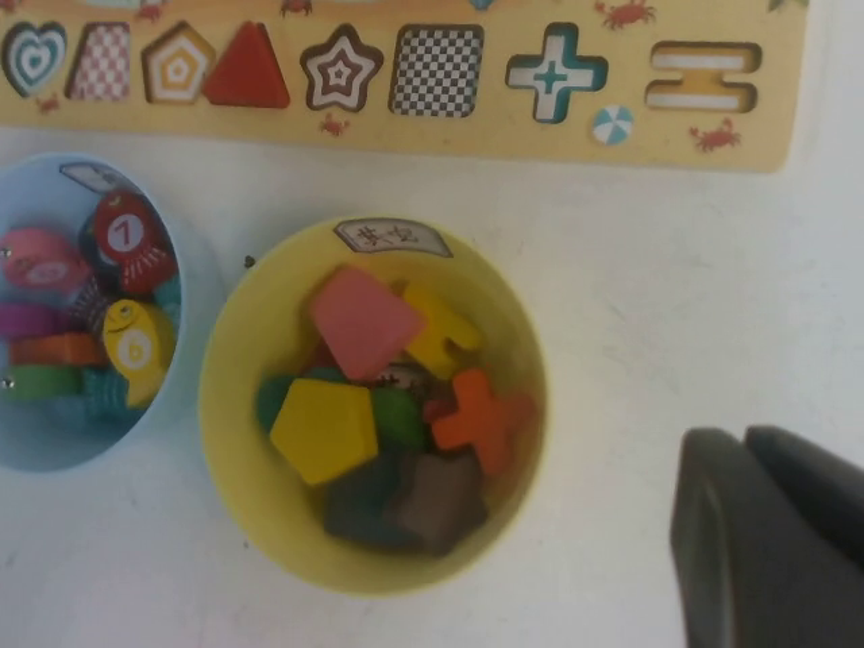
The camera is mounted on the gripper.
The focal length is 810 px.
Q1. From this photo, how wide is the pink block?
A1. 0.037 metres

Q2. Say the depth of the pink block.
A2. Roughly 0.286 metres from the viewpoint.

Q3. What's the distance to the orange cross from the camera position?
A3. The orange cross sits about 0.270 metres away.

